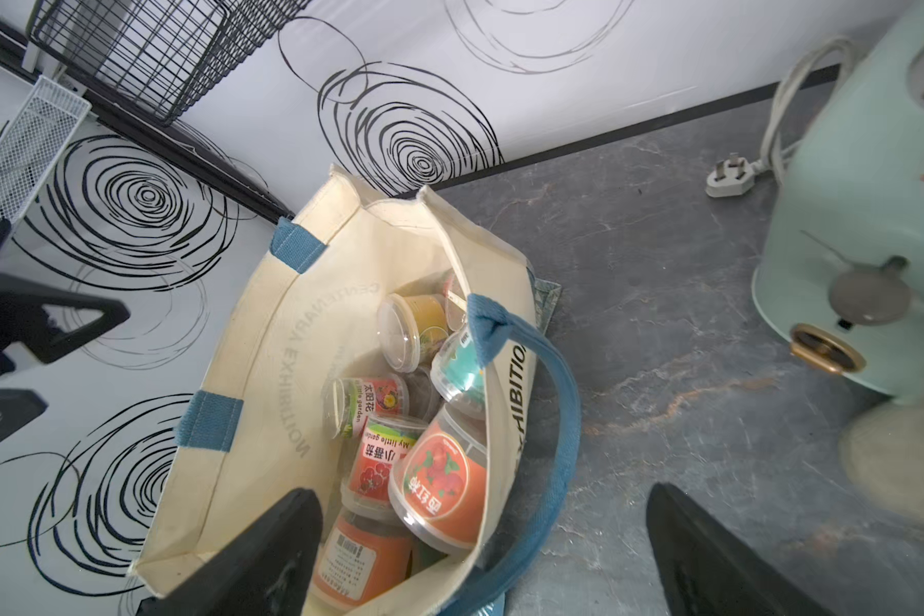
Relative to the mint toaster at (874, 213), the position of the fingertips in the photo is lower.
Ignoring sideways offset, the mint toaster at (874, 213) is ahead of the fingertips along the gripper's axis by 86 millimeters.
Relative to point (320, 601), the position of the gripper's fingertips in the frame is higher.
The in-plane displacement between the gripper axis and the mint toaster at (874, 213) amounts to 165 millimeters right and 55 millimeters up.
